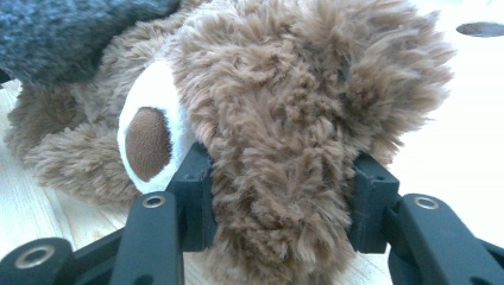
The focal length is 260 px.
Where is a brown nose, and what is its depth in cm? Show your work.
Pixel: (147, 135)
Endpoints: (125, 144), (170, 144)
Size in the image = 170 - 125 = 45 px
Real size: about 1.7 cm
Distance from the camera = focal length * real size / size in the image = 260 * 1.7 / 45 = 9.8 cm
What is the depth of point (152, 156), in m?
0.097
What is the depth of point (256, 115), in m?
0.076
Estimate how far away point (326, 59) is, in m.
0.075
